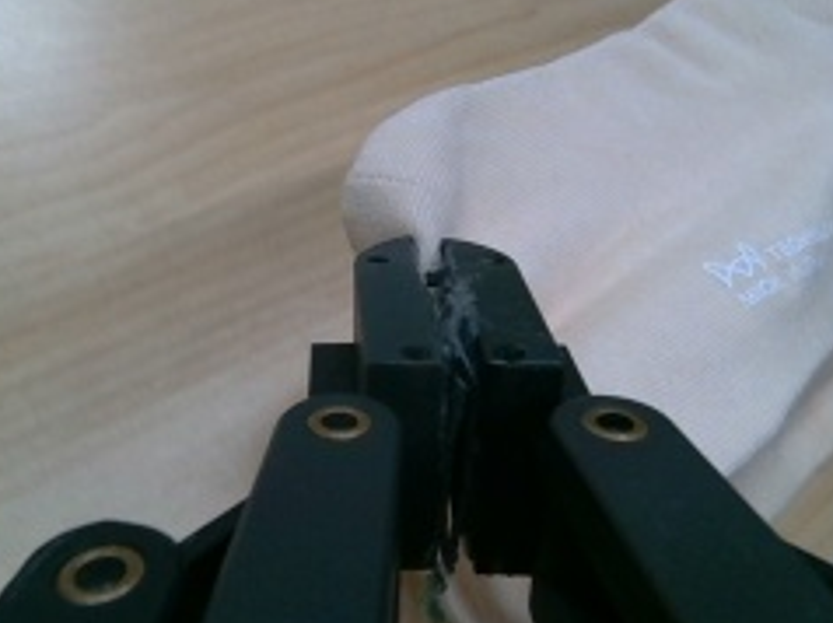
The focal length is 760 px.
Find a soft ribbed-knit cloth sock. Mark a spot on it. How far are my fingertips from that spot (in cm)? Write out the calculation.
Where the fingertips would meet: pixel (418, 344), depth ≈ 11.4 cm
Soft ribbed-knit cloth sock: pixel (712, 180), depth ≈ 14.0 cm
Ahead = object depth − fingertip depth = 14.0 − 11.4 = 2.6 cm
Right of the fingertips ≈ 5.7 cm
Down from the fingertips ≈ -2.9 cm
Distance = √(ahead² + right² + down²) = √(2.6² + 5.7² + (-2.9)²) = 6.9 cm
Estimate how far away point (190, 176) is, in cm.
18.2
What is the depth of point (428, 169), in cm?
11.4
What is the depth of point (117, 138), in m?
0.184
